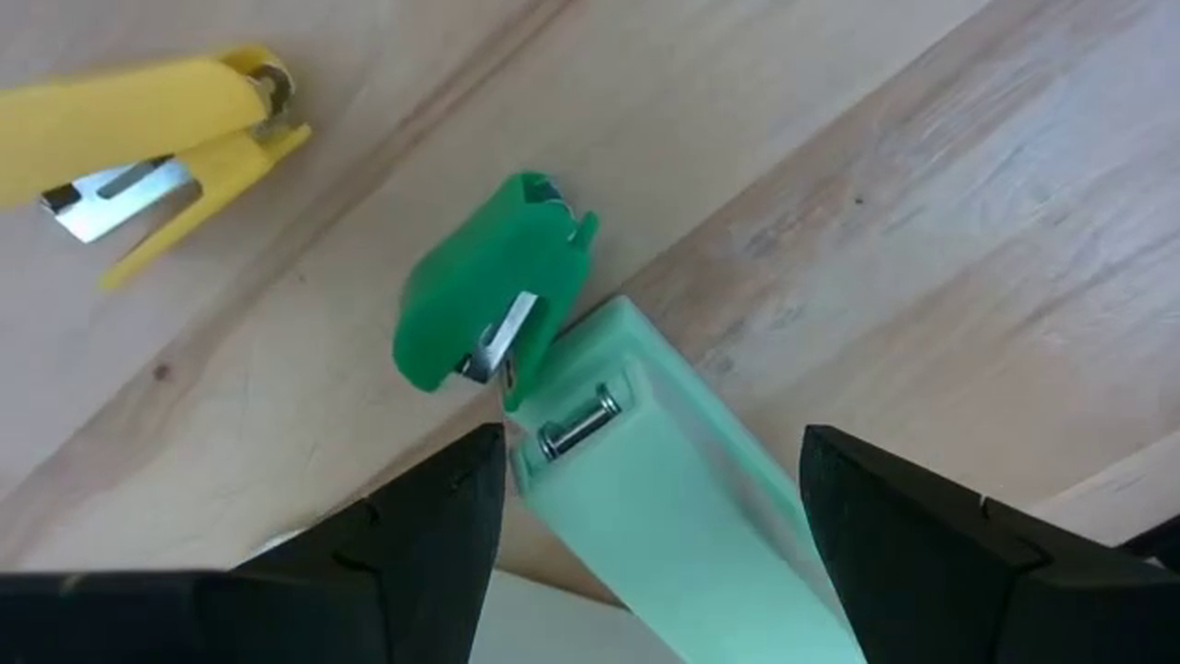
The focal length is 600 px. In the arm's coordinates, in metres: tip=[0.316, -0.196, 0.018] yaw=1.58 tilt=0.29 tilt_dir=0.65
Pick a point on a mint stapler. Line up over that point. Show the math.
Mint stapler: pixel (686, 502)
Spot straight below the gripper: (649, 442)
Error right in the picture ≈ 0.002 m
Error up in the picture ≈ 0.002 m
Picture right, in the arm's axes = (cos(yaw), sin(yaw)) = (cos(1.58), sin(1.58)) = (-0.009, 1.000)
Picture up, in the arm's axes = (-sin(yaw), cos(yaw)) = (-1.000, -0.009)
Move = error right * picture right + error up * picture up = 0.002 * (-0.009, 1.000) + 0.002 * (-1.000, -0.009) = (-0.002, 0.002) m
Target = tip + move = (0.316, -0.196) + (-0.002, 0.002) = (0.314, -0.194) m
Distance to move = sqrt((-0.002)^2 + 0.002^2) = 0.003 m
Already lined up (within 0.02 m)? 0.003 < 0.02, so yes
